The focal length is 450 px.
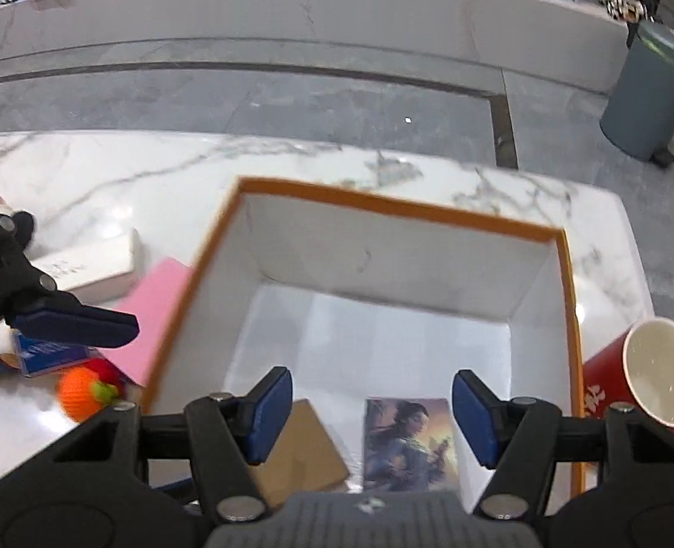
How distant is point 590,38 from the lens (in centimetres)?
117.6

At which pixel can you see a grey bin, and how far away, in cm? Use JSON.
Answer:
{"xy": [652, 96], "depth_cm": 95.5}

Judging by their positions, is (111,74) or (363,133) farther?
(111,74)

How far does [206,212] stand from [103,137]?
22.4cm

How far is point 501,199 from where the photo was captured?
0.425 meters

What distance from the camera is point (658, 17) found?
3.814 feet

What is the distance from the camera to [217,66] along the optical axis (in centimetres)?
136.0

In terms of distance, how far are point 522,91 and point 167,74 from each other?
1188 millimetres

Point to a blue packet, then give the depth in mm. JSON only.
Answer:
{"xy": [50, 357], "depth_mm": 278}

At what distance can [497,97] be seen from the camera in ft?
4.127

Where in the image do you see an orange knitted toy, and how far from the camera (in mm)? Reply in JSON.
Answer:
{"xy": [82, 396], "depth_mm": 273}

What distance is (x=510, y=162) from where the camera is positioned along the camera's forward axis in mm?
1081

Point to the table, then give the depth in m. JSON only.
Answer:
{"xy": [112, 180], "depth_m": 0.452}

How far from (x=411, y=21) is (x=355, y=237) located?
1.322 meters

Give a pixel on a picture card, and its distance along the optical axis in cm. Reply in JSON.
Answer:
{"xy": [409, 443], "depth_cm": 26.2}

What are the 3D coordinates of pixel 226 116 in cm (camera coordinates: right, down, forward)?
(-31.5, -44.1, 118.7)

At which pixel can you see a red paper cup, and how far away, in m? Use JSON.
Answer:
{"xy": [658, 372], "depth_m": 0.238}

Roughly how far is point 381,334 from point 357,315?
2.4cm

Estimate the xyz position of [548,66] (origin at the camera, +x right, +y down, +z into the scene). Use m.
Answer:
(0.715, -0.721, 1.308)

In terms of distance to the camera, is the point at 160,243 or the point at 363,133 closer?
the point at 160,243

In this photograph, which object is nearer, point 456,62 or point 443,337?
point 443,337

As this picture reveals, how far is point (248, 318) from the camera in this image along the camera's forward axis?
34.8 cm

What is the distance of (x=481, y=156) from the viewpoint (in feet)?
3.567
